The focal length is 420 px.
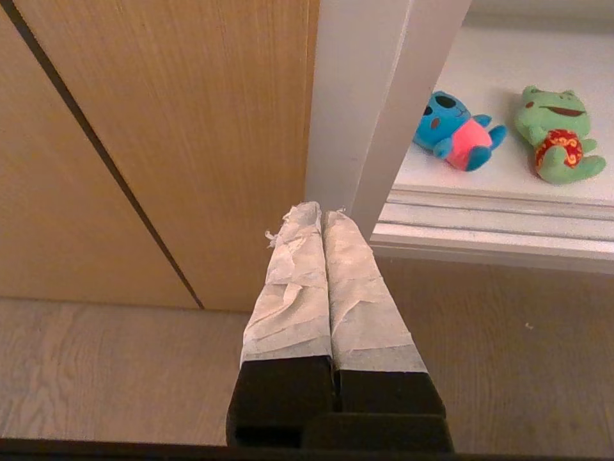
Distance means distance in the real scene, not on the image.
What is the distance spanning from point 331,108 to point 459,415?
0.517m

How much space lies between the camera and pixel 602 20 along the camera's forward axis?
0.944 m

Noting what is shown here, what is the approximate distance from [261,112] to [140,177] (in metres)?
0.128

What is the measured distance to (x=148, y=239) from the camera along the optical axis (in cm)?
42.9

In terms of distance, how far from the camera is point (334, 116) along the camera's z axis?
41.7 cm

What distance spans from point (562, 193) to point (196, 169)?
68.0cm

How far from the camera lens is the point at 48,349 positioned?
2.148ft

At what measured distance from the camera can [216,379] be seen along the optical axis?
0.651 m

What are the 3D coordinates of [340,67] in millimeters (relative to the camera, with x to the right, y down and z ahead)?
(28, -140, 361)

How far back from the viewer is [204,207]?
1.205 ft

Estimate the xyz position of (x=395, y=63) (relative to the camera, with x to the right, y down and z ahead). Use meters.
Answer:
(0.076, -0.144, 0.364)

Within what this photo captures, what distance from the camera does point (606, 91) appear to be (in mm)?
850

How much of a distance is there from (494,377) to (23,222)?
69.3cm

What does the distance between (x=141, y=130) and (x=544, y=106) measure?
0.699m

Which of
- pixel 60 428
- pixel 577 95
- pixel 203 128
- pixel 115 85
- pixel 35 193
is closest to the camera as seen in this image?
pixel 115 85

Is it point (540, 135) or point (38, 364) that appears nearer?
point (38, 364)

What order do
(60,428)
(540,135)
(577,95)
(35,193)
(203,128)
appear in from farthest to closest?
(577,95) → (540,135) → (60,428) → (35,193) → (203,128)

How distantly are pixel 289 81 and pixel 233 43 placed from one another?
0.038 m

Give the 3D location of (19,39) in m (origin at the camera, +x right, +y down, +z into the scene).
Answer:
(-0.152, -0.101, 0.209)

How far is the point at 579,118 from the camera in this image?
72.7 centimetres

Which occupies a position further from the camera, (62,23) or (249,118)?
(249,118)

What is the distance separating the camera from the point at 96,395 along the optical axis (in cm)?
62.8

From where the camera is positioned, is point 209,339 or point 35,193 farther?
point 209,339
